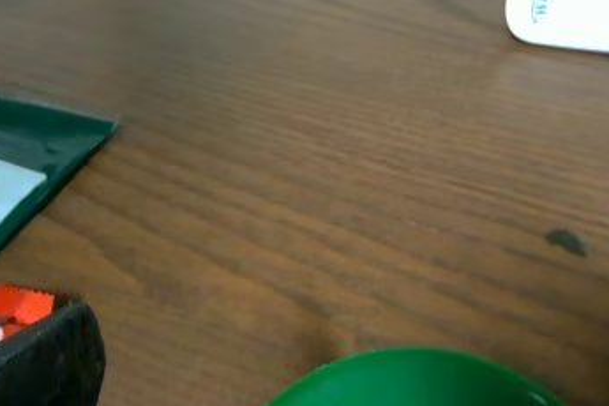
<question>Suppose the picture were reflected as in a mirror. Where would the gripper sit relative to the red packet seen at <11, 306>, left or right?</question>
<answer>left</answer>
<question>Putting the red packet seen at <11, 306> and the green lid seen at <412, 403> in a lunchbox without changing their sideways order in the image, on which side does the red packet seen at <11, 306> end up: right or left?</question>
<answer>left</answer>
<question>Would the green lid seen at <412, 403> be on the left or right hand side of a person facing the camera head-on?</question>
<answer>left</answer>
